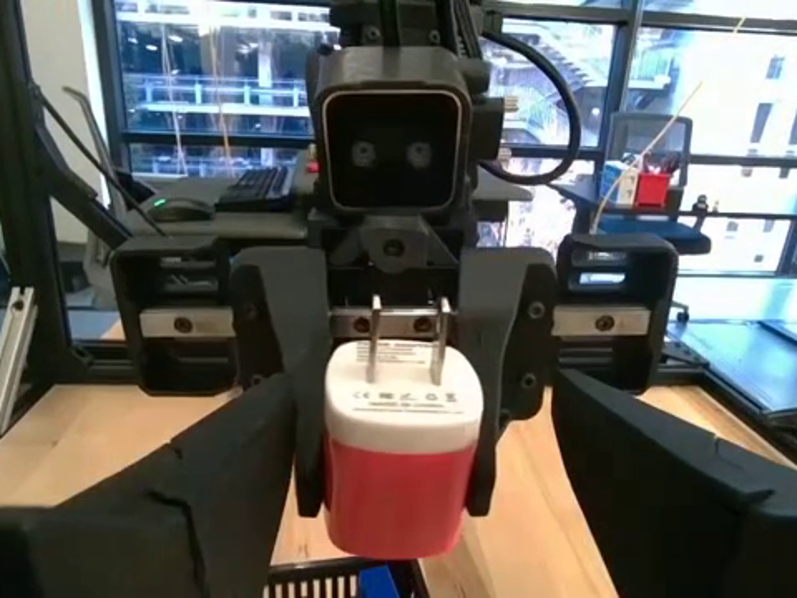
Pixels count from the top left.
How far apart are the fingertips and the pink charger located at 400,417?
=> 0.020 m.
